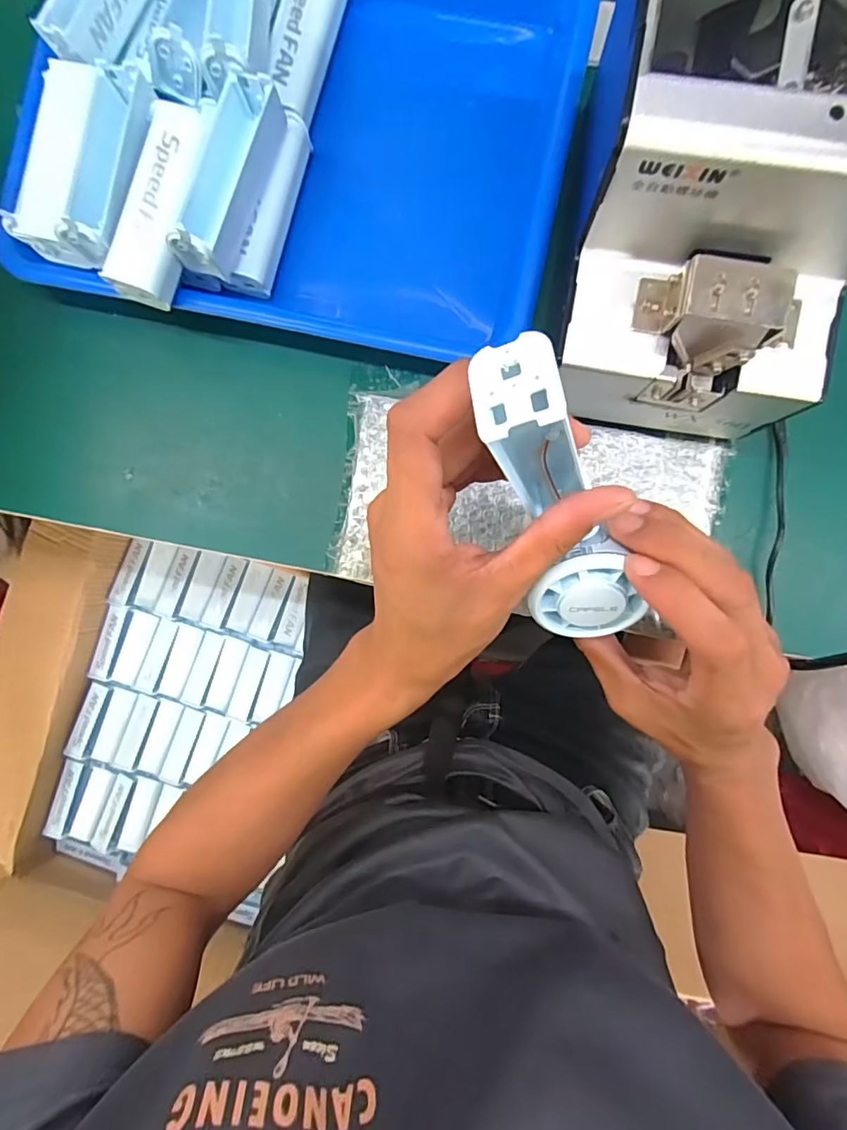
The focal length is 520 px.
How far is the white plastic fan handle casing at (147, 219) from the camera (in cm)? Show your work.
Edge pixels: (193, 108), (132, 300)
Physical span ≈ 11.4 cm
Span in pixels = √((193 - 132)² + (300 - 108)²) = 201 px
Depth = focal length × physical span / span in pixels = 520 × 11.4 / 201 = 29.5 cm
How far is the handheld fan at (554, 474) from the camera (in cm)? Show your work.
Edge pixels: (489, 346), (597, 638)
Physical span ≈ 12.3 cm
Span in pixels = √((597 - 489)² + (638 - 346)²) = 311 px
Depth = focal length × physical span / span in pixels = 520 × 12.3 / 311 = 20.6 cm
